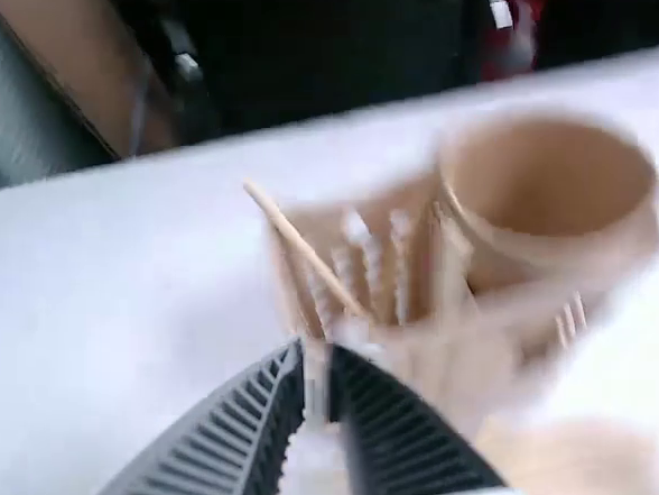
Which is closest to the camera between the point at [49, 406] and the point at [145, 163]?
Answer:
That's the point at [49, 406].
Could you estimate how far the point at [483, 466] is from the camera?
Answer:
I'd estimate 8.2 centimeters.
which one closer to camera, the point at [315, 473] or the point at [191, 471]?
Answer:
I'd say the point at [191, 471].
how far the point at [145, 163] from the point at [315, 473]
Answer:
I'd say 32.6 centimeters.
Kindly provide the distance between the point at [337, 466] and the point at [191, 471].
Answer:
Around 24.1 centimeters.
